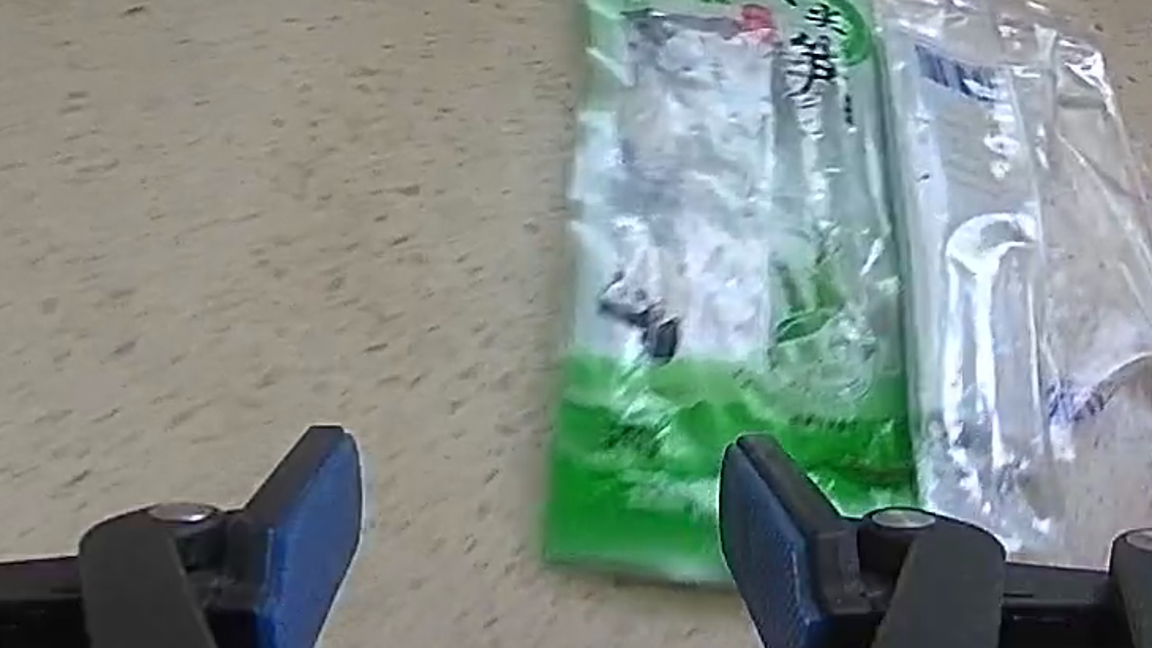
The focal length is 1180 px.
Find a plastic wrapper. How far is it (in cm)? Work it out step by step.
Location: (737, 267)
Opposite edges: (573, 241), (896, 264)
Size in pixels = √((896 - 573)² + (264 - 241)²) = 324 px
Actual size ≈ 6.5 cm
Distance = focal length · actual size / size in pixels = 1180 · 6.5 / 324 = 23.7 cm
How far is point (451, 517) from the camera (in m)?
0.188
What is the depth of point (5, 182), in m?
0.216
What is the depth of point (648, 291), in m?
0.218
